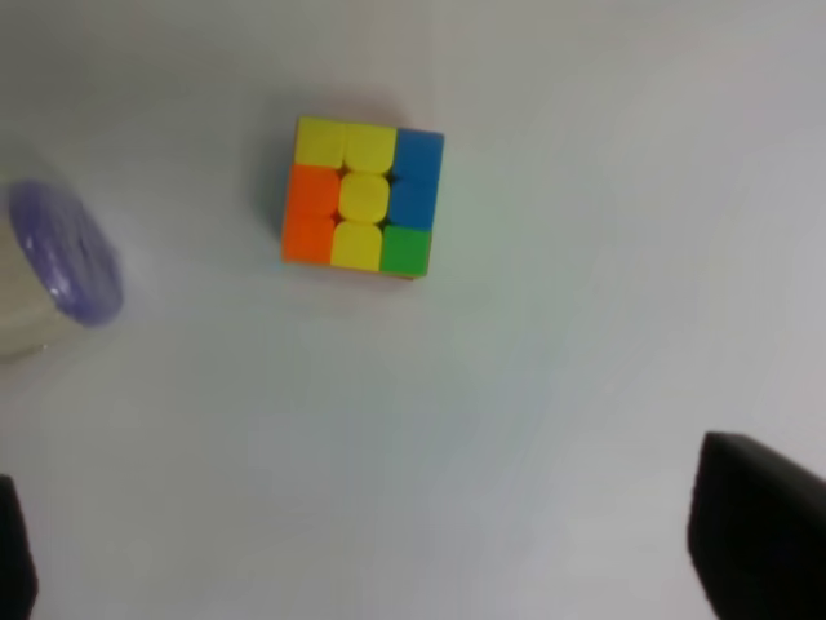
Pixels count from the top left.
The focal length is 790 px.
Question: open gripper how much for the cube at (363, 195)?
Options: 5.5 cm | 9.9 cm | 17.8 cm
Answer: 5.5 cm

